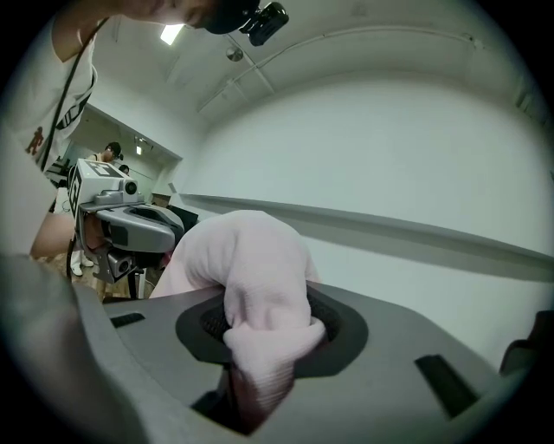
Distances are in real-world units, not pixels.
Now find how far the point at x=172, y=114 is from the point at x=326, y=152.
Answer: 2.80 m
So which is further, the point at x=172, y=114 or the point at x=326, y=152?
Answer: the point at x=172, y=114
How far back from the point at x=248, y=172 is the point at x=206, y=207 along the optical axis?
Answer: 0.52 m
Between the point at x=286, y=165 and the point at x=177, y=115, what's closest to the camera?
Answer: the point at x=286, y=165
